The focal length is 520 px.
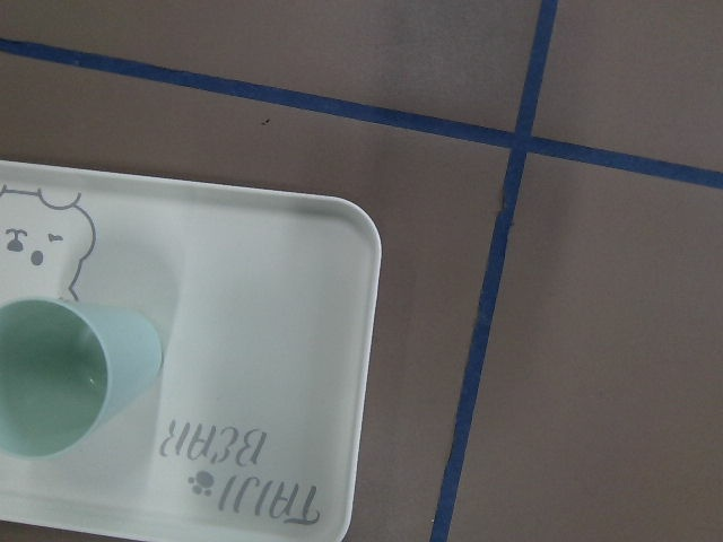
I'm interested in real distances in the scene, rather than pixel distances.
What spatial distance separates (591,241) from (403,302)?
0.121m

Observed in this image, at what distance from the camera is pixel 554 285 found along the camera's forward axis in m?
0.322

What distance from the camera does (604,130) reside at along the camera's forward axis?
322 millimetres

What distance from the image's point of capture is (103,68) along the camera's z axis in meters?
0.334

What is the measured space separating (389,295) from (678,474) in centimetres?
20.8

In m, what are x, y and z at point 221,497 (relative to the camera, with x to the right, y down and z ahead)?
(-0.088, 0.143, 0.326)

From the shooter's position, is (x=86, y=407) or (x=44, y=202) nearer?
(x=86, y=407)

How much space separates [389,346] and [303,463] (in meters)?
0.090

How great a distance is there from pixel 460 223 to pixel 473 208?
0.012 m

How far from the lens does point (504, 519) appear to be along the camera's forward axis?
322mm

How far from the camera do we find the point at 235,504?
1.069ft

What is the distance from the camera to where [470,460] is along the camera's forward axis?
0.323 meters

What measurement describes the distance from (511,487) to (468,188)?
0.613ft

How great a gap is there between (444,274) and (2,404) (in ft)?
0.830

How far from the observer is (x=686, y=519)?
0.318 metres

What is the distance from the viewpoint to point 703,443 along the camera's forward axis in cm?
31.8

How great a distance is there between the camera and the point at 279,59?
0.331 meters

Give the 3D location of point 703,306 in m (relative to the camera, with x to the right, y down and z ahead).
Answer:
(0.208, 0.023, 0.319)

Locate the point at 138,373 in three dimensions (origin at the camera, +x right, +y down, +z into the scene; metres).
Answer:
(-0.125, 0.058, 0.292)
